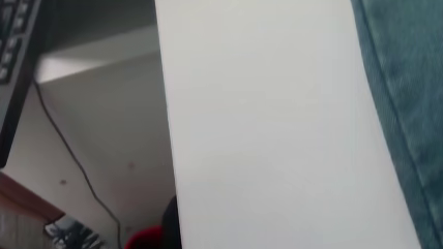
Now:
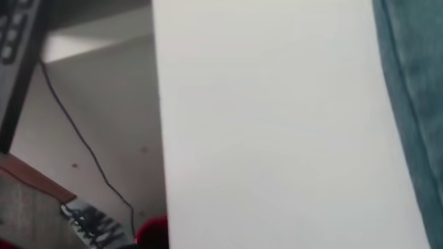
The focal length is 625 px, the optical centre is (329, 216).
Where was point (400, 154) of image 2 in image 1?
[382, 143]
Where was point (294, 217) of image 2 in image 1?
[291, 200]
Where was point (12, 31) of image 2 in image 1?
[7, 54]
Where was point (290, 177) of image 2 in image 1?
[286, 166]
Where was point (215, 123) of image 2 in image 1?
[218, 122]
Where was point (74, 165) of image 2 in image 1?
[62, 182]
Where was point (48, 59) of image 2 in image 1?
[41, 79]
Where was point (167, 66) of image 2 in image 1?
[172, 74]
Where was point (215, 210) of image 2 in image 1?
[221, 196]
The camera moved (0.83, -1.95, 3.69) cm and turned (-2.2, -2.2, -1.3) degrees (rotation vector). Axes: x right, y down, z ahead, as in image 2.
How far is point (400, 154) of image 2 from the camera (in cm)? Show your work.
Same point in image 1: (382, 143)
Lens distortion: small
Corrected for the turn = (382, 143) rotated by (2.2, 2.2, 1.3) degrees = (409, 120)
Shift in y = 120 - 154 = -34 px
Pixels from centre = 120 - 216 = -96 px
Depth = (focal length * move down - pixels from centre * move ahead) / shift = (625 * (-1.95) - (-96) * 3.69) / (-34) = (-1218.75 - (-354.24)) / (-34) = -864.51 / (-34) = 25.4 cm
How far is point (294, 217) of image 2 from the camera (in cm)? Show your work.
Same point in image 1: (291, 200)
Lens distortion: small
Corrected for the turn = (291, 200) rotated by (2.2, 2.2, 1.3) degrees = (316, 175)
Shift in y = 175 - 217 = -42 px
Pixels from centre = 175 - 216 = -41 px
Depth = (focal length * move down - pixels from centre * move ahead) / shift = (625 * (-1.95) - (-41) * 3.69) / (-42) = (-1218.75 - (-151.29)) / (-42) = -1067.46 / (-42) = 25.4 cm
